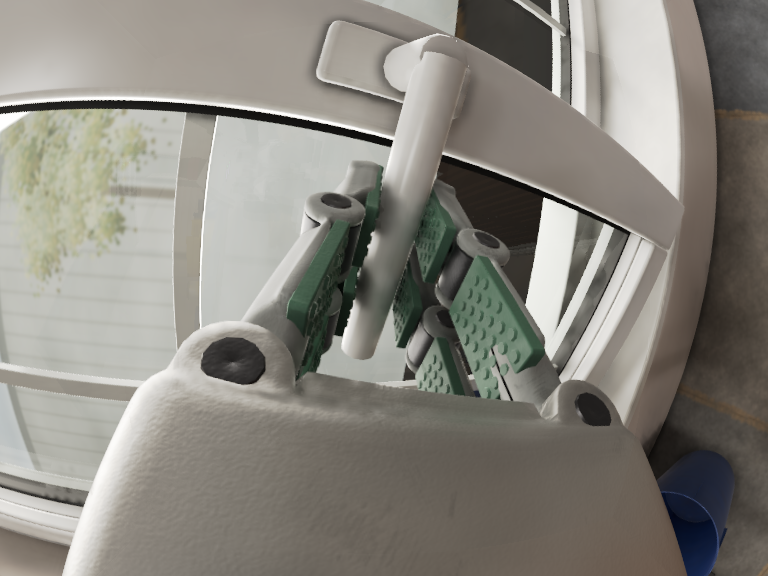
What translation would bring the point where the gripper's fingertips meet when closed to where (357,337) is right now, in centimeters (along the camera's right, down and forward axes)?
(-1.2, 3.6, 0.8)

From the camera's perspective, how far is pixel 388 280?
124mm

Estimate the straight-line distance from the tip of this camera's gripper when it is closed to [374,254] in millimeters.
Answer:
10

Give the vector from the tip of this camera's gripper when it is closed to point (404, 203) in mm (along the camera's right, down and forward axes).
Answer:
(6, -12, -18)

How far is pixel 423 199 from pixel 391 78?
5.4cm

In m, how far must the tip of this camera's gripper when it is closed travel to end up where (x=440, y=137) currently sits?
0.045

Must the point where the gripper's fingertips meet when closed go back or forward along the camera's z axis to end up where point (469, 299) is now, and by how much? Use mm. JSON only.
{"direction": "back", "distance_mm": 44}

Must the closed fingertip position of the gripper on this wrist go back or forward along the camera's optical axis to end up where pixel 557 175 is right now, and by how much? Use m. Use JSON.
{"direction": "forward", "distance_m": 0.065}

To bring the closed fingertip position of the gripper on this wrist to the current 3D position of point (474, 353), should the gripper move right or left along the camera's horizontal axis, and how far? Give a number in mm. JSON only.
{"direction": "right", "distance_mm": 20}

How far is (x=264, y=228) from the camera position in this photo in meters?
1.826

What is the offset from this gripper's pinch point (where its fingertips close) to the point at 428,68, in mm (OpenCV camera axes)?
(13, -54, -36)

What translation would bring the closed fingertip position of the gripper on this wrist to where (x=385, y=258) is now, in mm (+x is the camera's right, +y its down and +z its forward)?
(-1, 6, -9)

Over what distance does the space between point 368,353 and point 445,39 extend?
0.125 m

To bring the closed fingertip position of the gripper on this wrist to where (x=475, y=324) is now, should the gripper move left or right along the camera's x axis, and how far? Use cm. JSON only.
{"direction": "right", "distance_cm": 2.1}

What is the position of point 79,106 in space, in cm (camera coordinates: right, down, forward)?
(-15.8, -9.4, 10.7)

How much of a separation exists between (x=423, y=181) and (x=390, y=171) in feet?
0.038

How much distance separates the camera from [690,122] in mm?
462

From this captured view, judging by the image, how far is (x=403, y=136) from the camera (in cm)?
10.3

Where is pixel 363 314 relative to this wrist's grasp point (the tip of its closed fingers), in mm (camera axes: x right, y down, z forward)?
(-9, 27, 3)

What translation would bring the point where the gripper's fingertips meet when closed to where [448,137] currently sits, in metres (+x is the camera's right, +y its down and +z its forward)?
(0.031, -0.059, 0.028)
